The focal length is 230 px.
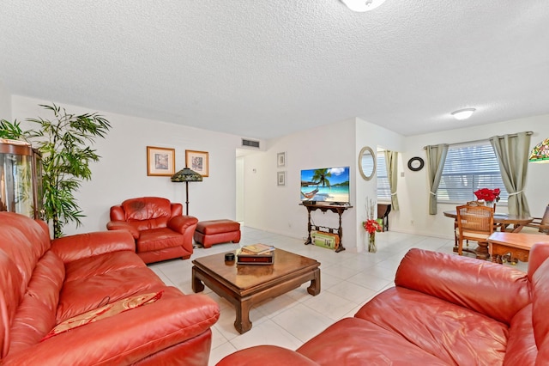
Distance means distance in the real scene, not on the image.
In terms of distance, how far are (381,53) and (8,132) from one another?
3730 mm

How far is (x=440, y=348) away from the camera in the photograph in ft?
3.58

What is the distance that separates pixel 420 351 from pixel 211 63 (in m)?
2.66

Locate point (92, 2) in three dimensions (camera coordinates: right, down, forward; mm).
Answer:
(-1231, -1219, 1545)

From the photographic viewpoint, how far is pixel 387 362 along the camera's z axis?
930 millimetres

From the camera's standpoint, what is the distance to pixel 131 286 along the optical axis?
164 cm

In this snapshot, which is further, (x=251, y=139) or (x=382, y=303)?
(x=251, y=139)

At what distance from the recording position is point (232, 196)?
543cm

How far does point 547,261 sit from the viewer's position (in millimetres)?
1088

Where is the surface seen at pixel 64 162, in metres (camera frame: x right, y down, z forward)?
(-2.93, -0.28, 3.20)

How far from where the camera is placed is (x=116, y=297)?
1.52 m

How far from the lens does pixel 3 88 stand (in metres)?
2.76

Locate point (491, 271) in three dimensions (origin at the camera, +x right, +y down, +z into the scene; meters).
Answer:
(1.31, 0.53, 1.37)

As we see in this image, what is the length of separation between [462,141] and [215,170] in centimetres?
530

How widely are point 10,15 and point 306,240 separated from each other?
4606 millimetres

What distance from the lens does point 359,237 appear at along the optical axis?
13.5 ft

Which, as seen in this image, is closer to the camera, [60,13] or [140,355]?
[140,355]

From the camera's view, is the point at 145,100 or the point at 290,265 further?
the point at 145,100

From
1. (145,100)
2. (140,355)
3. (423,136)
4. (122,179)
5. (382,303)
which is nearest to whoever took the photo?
(140,355)

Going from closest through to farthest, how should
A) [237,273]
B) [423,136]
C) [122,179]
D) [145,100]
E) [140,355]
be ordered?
[140,355] < [237,273] < [145,100] < [122,179] < [423,136]

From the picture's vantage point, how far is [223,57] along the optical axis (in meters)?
2.19

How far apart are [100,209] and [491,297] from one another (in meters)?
4.77

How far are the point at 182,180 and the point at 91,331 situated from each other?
12.2 ft
